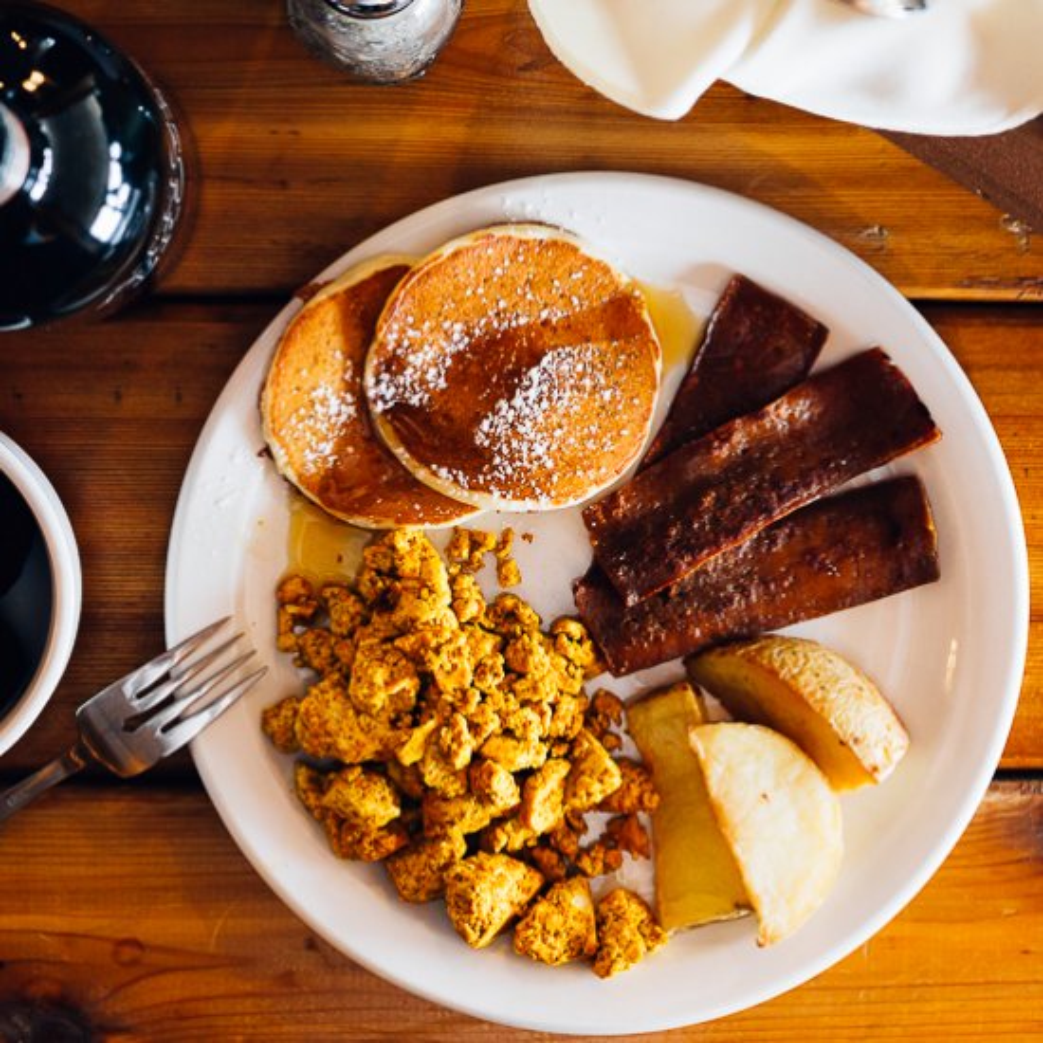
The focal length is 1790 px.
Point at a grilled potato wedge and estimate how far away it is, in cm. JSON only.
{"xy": [683, 816], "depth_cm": 54.3}
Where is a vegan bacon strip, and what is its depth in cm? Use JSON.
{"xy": [772, 577], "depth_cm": 54.9}
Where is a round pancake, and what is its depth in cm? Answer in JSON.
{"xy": [516, 368], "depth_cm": 53.6}
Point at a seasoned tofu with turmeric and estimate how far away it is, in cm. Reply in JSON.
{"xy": [459, 742], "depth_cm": 51.5}
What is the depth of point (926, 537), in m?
0.545
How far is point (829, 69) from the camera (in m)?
0.530
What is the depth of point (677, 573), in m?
0.543
